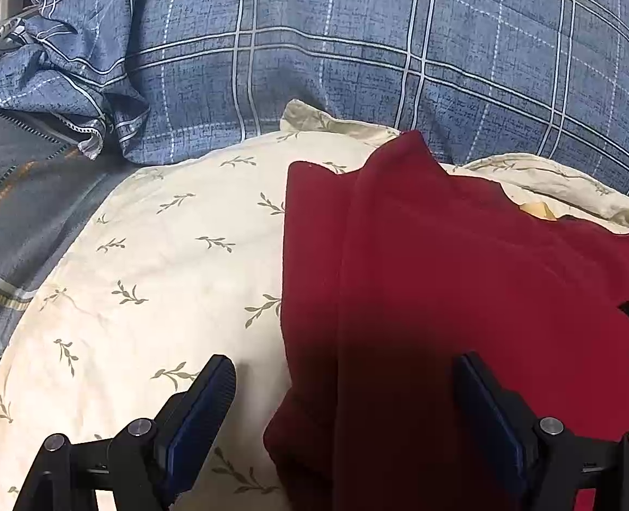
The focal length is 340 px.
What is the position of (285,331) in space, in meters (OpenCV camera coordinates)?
(-0.012, 0.030, 0.130)

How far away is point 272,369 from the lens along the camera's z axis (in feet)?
0.425

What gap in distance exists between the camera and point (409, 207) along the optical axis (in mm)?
170

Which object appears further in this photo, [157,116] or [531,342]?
[157,116]

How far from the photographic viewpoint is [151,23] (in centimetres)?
22.8

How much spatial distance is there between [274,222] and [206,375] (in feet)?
0.361

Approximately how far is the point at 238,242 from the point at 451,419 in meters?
0.133

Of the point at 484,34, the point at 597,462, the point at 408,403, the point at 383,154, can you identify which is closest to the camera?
the point at 597,462

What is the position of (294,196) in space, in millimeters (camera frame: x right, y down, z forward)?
(-10, -29, 167)

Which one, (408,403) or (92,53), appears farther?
(92,53)

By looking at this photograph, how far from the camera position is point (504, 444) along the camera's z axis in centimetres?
6.6

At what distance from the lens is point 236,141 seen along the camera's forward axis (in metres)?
0.285

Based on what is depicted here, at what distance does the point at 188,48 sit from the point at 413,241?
250 millimetres

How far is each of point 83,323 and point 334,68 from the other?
0.250 meters

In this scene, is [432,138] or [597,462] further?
[432,138]

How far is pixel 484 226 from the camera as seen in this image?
0.182m

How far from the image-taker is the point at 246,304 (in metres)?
0.150

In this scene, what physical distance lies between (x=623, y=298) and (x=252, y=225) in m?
0.243

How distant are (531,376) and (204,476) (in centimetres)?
13.2

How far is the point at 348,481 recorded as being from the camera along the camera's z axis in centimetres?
8.7

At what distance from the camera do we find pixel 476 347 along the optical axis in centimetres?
11.8

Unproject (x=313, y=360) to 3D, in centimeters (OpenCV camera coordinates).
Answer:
(-0.1, 3.8, 11.9)

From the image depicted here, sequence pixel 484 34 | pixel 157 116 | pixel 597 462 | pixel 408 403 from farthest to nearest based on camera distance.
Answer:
pixel 157 116
pixel 484 34
pixel 408 403
pixel 597 462
